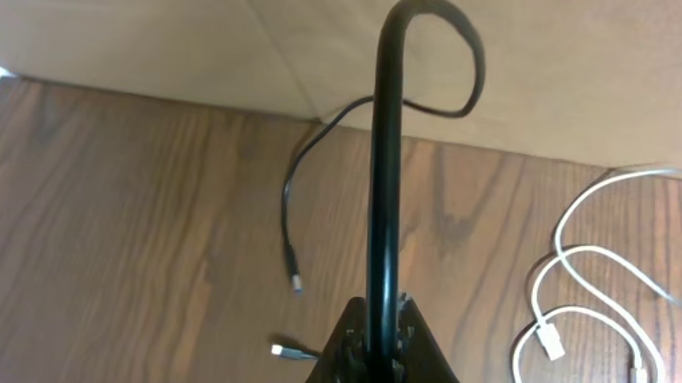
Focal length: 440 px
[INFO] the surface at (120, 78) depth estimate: 473 millimetres
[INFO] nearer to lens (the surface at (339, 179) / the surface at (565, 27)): the surface at (565, 27)
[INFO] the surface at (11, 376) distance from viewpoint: 443 millimetres
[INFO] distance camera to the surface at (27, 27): 406 millimetres
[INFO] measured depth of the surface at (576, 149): 358 millimetres
